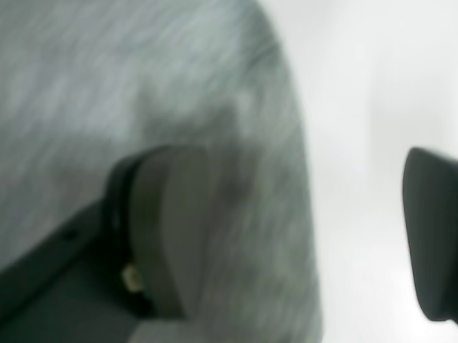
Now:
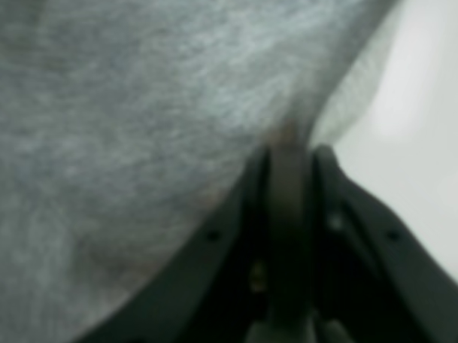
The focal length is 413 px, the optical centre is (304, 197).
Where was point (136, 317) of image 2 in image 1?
on the gripper
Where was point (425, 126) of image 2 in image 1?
out of view
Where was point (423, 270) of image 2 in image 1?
on the gripper
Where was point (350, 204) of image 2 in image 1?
on the gripper
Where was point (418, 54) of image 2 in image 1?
out of view
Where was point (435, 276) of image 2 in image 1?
on the gripper
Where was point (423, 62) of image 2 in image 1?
out of view
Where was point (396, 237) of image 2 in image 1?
on the gripper
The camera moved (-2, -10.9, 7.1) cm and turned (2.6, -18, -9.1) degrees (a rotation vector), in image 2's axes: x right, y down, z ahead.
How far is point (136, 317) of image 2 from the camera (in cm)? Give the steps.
Same point in image 1: it moves with the camera, so can't triangulate
Depth by eye ≈ 6.3 cm
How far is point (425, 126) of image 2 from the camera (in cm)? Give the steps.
Same point in image 1: out of view, so can't triangulate
Depth by eye ≈ 12.7 cm
